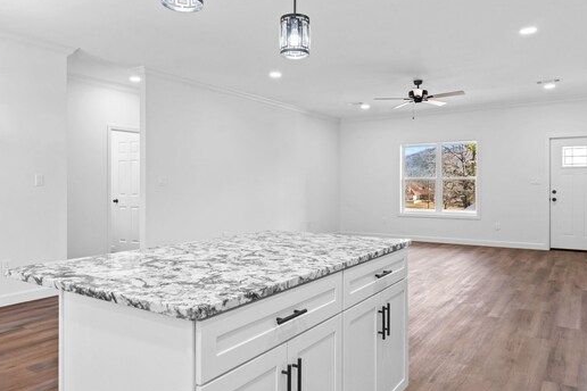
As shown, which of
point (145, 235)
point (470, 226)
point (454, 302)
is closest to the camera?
point (454, 302)

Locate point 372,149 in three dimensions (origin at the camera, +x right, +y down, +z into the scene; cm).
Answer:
(171, -100, 919)

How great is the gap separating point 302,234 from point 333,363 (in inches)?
37.7

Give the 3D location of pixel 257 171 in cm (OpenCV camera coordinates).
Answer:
(-60, -42, 730)

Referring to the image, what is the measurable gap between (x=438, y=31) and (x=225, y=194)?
3.90 meters

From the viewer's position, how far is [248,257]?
1.84 meters

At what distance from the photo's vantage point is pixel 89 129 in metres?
6.27

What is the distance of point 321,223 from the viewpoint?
906 centimetres

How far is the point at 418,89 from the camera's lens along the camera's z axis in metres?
6.05

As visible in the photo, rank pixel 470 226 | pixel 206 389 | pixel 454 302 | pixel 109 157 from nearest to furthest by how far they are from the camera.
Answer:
pixel 206 389 < pixel 454 302 < pixel 109 157 < pixel 470 226

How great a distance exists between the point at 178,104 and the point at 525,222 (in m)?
6.17

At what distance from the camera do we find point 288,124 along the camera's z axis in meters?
7.99

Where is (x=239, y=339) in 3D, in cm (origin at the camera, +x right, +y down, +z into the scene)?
(-15, 41, 124)

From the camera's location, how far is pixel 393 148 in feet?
29.3

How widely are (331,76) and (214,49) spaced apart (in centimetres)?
180

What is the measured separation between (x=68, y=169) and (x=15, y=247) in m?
1.96

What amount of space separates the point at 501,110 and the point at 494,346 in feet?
19.0

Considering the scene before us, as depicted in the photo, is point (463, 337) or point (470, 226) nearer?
point (463, 337)

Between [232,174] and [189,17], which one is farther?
[232,174]

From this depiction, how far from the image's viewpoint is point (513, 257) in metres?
6.72

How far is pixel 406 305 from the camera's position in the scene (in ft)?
7.61

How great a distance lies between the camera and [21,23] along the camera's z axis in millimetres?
3939

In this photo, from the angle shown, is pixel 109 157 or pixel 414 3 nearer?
pixel 414 3
